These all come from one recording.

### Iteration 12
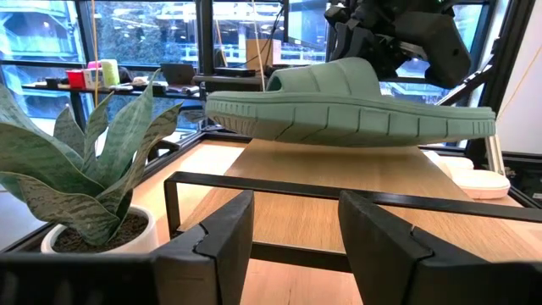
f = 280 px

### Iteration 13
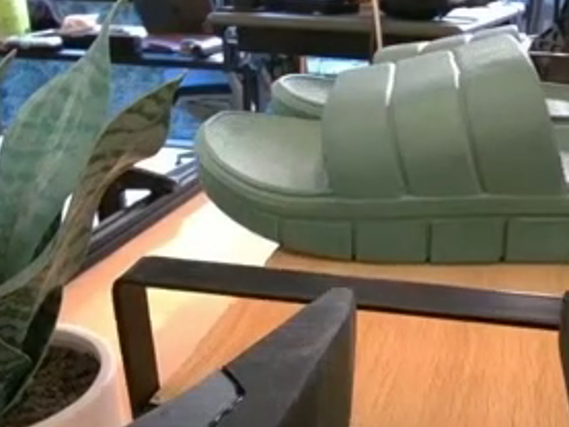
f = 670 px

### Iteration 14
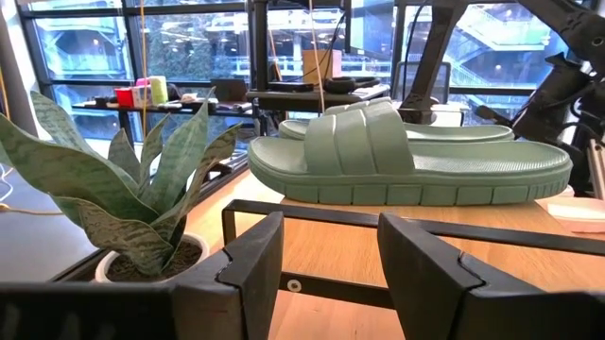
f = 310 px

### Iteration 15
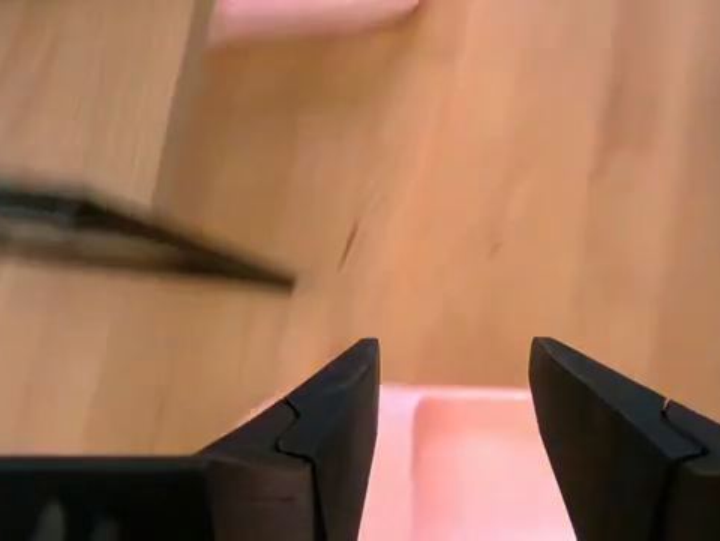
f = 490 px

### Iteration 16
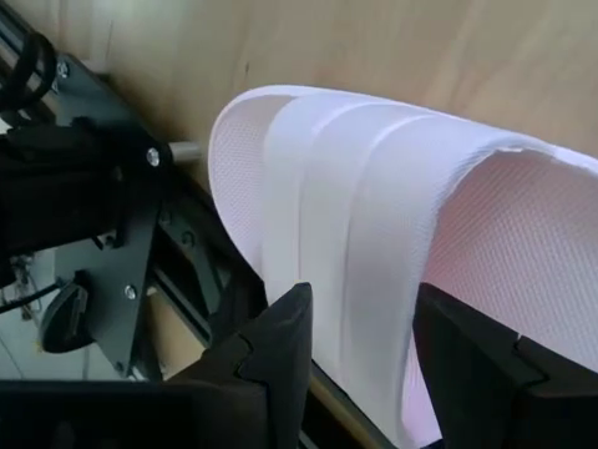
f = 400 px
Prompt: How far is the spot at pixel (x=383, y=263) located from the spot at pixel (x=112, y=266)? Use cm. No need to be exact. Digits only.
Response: 23

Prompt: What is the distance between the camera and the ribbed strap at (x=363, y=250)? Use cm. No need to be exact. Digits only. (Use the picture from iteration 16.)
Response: 10

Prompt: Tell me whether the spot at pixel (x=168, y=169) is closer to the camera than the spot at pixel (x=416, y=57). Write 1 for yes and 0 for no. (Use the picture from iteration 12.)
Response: 0

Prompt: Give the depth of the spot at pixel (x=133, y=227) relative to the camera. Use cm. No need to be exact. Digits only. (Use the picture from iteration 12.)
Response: 30

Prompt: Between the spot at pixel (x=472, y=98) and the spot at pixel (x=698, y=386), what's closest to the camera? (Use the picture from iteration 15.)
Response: spot at pixel (x=698, y=386)

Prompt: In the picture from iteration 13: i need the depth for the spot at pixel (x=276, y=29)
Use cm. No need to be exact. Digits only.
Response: 117

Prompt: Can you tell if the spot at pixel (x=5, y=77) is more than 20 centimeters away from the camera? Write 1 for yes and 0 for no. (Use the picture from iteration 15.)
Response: 1

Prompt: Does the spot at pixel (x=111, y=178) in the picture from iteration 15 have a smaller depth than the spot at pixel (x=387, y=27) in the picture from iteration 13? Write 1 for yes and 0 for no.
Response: 1

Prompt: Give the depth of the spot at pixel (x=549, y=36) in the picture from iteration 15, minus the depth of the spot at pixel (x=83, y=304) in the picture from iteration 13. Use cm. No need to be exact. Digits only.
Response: -21

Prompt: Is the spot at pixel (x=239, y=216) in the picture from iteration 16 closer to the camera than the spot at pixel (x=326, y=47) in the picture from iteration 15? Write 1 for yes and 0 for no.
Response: 1

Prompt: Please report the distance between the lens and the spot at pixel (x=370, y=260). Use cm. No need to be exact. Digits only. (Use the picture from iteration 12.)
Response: 8

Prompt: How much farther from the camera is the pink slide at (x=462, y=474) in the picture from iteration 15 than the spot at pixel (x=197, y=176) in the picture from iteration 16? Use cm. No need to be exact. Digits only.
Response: 4

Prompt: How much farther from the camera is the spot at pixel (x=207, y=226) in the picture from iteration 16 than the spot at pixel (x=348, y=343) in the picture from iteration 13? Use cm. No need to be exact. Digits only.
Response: 11

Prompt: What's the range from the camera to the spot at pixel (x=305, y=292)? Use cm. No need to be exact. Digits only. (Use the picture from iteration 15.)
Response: 30

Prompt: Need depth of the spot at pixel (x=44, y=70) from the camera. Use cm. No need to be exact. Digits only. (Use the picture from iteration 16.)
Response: 26

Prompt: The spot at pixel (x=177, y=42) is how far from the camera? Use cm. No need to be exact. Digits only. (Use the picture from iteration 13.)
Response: 224

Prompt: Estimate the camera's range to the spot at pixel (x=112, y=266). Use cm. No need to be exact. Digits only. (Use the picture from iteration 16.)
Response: 28

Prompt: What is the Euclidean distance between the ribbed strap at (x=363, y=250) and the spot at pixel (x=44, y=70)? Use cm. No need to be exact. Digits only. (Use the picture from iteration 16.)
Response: 26

